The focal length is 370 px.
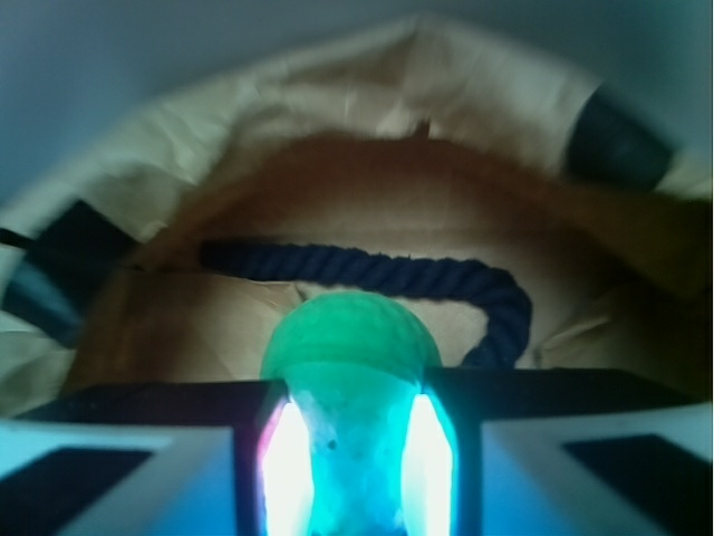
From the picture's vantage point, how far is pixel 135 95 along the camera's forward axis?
7.03 inches

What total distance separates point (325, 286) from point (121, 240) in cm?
8.7

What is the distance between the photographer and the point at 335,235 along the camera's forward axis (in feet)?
0.559

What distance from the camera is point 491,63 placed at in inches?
3.06

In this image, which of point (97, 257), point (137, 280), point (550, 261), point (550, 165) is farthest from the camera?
point (137, 280)

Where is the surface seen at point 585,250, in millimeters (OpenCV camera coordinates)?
(105, -10, 153)

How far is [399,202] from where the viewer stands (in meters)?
0.162

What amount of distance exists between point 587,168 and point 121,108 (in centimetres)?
20.7

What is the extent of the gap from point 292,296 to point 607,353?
5.43 inches

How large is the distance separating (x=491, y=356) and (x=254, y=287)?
111 millimetres

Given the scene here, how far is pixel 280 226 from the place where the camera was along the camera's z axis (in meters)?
0.172

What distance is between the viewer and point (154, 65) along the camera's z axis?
0.566 ft

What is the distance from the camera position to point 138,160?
0.312 ft

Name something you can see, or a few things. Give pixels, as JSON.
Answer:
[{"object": "green ball", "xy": [349, 335]}]

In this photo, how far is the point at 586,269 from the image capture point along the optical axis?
0.499ft

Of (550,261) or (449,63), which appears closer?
(449,63)

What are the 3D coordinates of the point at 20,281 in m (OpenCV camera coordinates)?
(-0.085, 0.002, 0.092)

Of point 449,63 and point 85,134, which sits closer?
point 449,63
